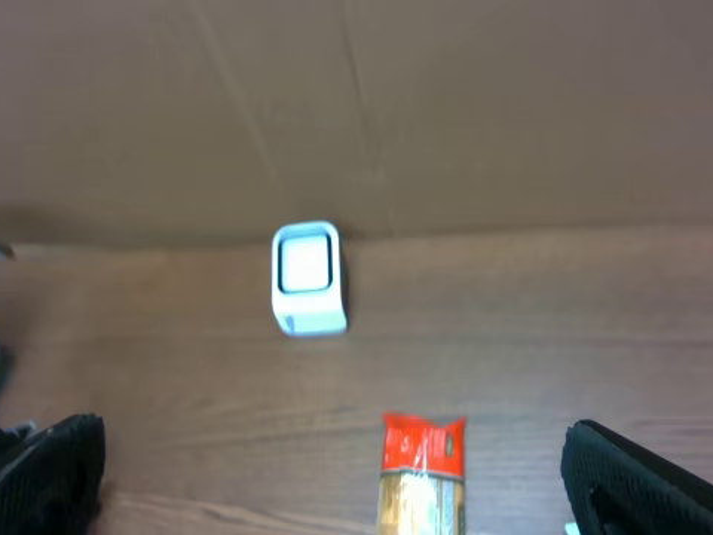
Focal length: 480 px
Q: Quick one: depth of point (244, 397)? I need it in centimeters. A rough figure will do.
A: 60
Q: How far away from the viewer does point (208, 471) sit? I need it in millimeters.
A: 555
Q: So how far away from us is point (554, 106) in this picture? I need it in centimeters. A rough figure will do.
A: 52
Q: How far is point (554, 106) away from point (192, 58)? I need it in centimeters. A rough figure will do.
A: 39
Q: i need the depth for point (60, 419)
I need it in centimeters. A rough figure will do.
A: 64
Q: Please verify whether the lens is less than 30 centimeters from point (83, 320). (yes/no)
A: No.
